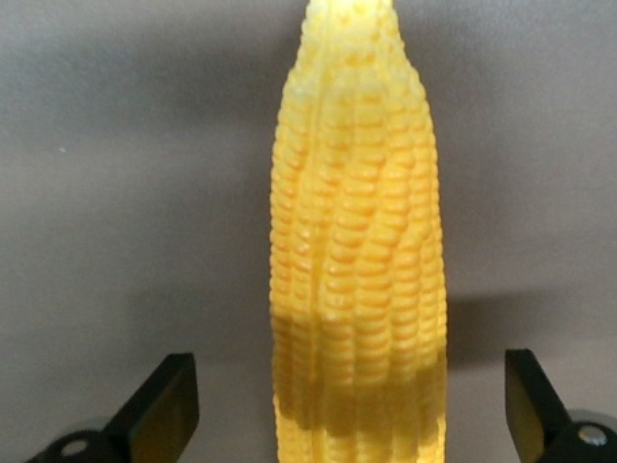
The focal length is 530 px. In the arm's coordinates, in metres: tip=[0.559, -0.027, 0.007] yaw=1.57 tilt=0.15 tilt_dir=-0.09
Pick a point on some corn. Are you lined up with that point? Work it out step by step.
Corn: pixel (358, 303)
Going straight down, the gripper lands at: (352, 357)
Offset right in the picture: about 0.004 m
Offset up in the picture: about 0.037 m
Picture right, in the arm's axes = (cos(yaw), sin(yaw)) = (cos(1.57), sin(1.57)) = (0.001, 1.000)
Picture up, in the arm's axes = (-sin(yaw), cos(yaw)) = (-1.000, 0.001)
Move = offset right * picture right + offset up * picture up = 0.004 * (0.001, 1.000) + 0.037 * (-1.000, 0.001) = (-0.037, 0.004) m
Target = tip + move = (0.559, -0.027) + (-0.037, 0.004) = (0.522, -0.023) m
Length of the move = sqrt((-0.037)^2 + 0.004^2) = 0.037 m
Lined up (within 0.02 m)? 0.037 >= 0.02, so no
